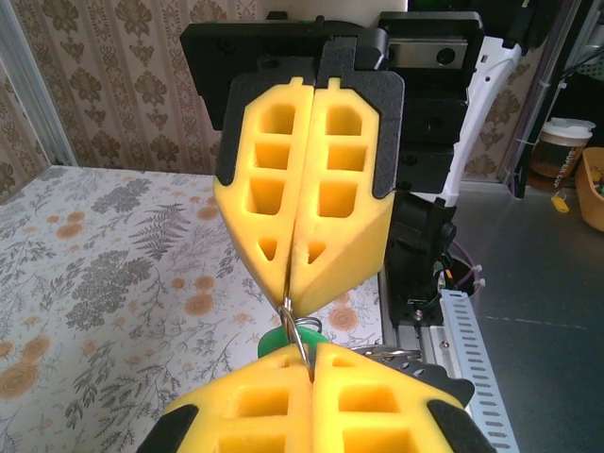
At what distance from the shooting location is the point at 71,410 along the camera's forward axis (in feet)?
1.311

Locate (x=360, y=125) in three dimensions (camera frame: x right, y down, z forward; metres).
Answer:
(0.016, -0.029, 0.104)

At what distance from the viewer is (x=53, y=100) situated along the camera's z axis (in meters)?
0.791

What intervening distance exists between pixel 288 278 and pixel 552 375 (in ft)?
1.631

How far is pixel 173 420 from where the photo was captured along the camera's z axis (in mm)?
59

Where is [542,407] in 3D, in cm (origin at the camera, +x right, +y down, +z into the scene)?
(27.1, 20.6, 41.6)

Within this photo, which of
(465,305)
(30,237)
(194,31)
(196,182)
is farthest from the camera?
(196,182)

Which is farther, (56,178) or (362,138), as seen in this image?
(56,178)

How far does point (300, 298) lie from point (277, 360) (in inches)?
0.70

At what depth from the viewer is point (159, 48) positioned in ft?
2.302

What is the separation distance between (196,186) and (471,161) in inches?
23.06

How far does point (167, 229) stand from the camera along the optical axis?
64.6cm

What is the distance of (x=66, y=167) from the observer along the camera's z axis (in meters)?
0.807

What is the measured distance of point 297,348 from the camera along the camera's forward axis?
0.085 metres

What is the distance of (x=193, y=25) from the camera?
12.8 centimetres

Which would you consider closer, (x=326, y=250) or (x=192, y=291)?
(x=326, y=250)

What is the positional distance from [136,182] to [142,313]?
1.183 feet

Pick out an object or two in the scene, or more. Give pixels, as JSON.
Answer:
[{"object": "keyring", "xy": [296, 339]}]
